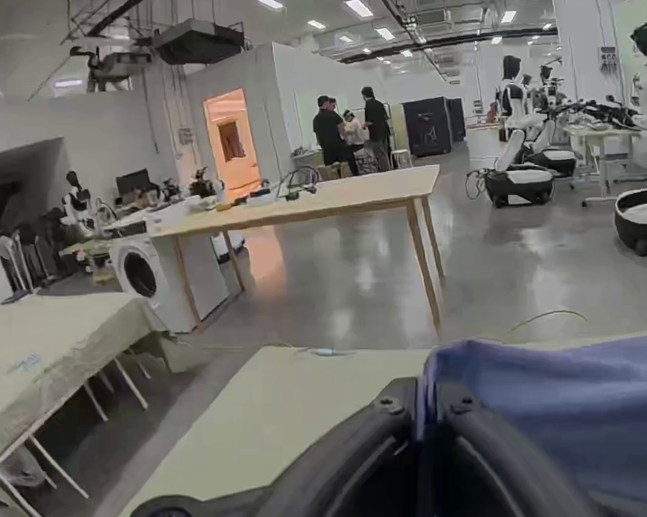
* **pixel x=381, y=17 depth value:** 652 centimetres
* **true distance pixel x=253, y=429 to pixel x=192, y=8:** 801 centimetres
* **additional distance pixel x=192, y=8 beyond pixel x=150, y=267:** 366 centimetres
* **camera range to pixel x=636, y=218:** 159 centimetres
